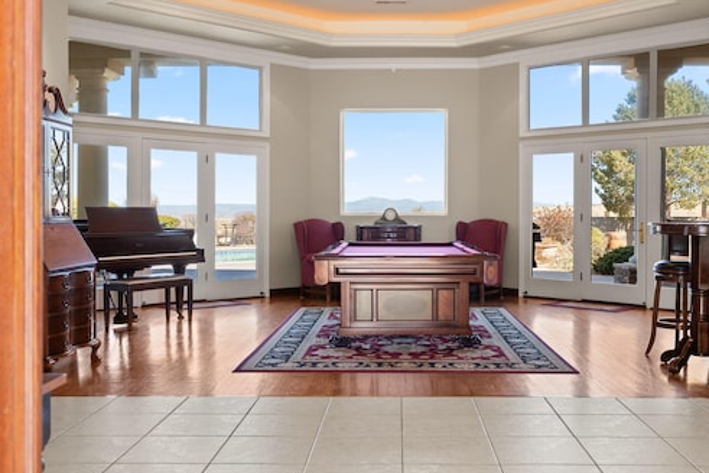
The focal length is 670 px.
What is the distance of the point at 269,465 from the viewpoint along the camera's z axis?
129 inches

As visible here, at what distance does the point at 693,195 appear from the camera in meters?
7.98

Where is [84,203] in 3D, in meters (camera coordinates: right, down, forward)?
(-3.28, -0.41, 8.31)

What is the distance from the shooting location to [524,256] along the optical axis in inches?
374

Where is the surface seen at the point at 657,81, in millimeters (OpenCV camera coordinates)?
(3899, -1986, 8287)

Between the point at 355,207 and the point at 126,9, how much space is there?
4172mm

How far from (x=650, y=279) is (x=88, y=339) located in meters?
6.61

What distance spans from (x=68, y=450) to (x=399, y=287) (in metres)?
3.27

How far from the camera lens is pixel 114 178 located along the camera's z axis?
857cm

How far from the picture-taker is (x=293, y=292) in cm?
1003

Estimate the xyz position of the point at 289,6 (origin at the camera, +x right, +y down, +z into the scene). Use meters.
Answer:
(-0.85, -3.03, 8.75)

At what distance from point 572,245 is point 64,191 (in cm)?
647

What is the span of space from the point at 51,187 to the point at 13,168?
4822 mm

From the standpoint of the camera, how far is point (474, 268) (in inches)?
235

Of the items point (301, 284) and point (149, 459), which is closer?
point (149, 459)

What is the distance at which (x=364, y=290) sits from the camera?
20.4ft

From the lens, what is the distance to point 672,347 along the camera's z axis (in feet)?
19.7

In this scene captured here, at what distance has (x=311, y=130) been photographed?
10.2 meters

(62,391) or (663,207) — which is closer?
(62,391)

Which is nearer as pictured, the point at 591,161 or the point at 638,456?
the point at 638,456

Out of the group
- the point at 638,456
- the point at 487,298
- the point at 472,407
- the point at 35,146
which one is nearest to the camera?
the point at 35,146

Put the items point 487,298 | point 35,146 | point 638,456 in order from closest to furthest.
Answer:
point 35,146 → point 638,456 → point 487,298

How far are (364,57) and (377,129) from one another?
1094 millimetres
